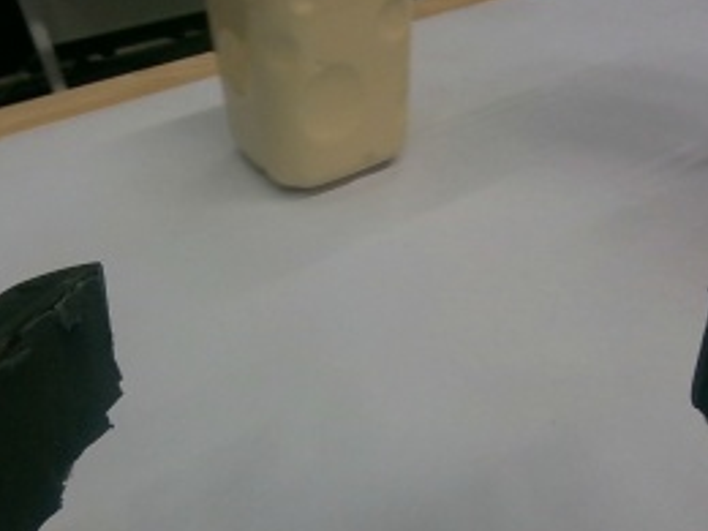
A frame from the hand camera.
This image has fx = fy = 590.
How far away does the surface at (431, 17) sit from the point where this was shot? about 51.7 centimeters
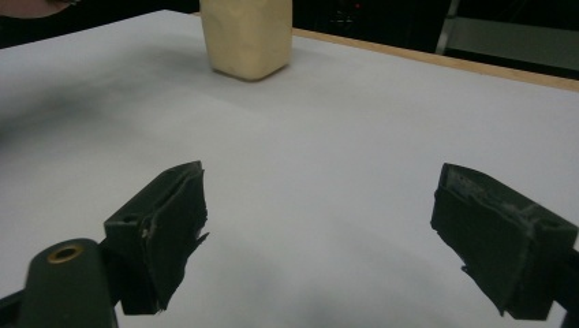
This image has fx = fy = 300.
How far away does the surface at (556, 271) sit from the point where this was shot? about 6.3 centimeters
